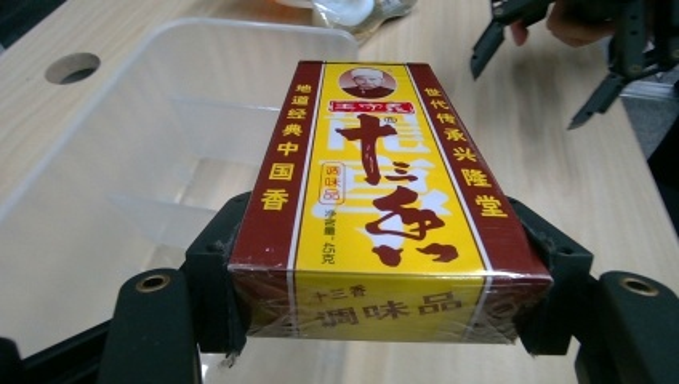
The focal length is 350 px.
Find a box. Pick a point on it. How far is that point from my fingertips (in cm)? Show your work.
Where the fingertips would meet: at (369, 215), depth ≈ 11.4 cm
Box: at (383, 255), depth ≈ 6.9 cm
Ahead = object depth - fingertip depth = 6.9 - 11.4 = -4.5 cm
Right of the fingertips ≈ -0.1 cm
Down from the fingertips ≈ 0.5 cm
Total distance = sqrt(ahead^2 + right^2 + down^2) = sqrt((-4.5)^2 + (-0.1)^2 + 0.5^2) = 4.5 cm
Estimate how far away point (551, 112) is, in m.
0.305
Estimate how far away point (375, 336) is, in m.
0.074
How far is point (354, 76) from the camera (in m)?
0.154
